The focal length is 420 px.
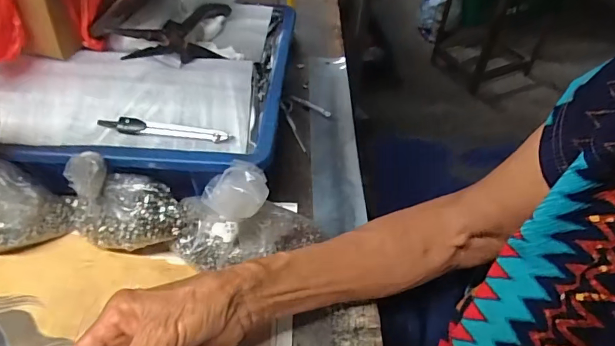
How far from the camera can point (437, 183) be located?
1.321 m

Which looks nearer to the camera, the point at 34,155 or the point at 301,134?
the point at 34,155

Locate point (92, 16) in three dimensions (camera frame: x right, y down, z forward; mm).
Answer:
(-209, -151, 411)

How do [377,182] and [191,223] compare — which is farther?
[377,182]

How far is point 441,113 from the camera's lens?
5.090 ft

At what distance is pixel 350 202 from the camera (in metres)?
0.426

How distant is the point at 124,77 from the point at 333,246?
0.813 ft

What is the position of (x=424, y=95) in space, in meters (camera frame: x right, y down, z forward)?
(0.440, -0.294, 1.598)

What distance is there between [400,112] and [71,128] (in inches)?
51.58

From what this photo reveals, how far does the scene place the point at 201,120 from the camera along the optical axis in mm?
384

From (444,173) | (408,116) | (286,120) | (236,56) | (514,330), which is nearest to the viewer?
(514,330)

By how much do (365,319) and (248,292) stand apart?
0.390 ft

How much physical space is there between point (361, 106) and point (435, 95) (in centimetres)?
31.0

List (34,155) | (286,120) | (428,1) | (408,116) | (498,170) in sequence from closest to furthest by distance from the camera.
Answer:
1. (498,170)
2. (34,155)
3. (286,120)
4. (408,116)
5. (428,1)

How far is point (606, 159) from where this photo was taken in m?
0.222

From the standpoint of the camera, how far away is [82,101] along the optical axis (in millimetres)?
383

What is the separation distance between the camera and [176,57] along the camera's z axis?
0.405 m

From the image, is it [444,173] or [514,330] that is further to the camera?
[444,173]

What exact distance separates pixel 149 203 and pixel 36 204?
0.110 metres

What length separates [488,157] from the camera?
1.277m

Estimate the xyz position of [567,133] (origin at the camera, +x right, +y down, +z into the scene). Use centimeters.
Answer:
(16.2, -2.5, 26.5)

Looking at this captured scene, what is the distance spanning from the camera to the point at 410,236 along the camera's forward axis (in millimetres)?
341

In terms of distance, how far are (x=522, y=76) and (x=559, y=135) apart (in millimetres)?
1630
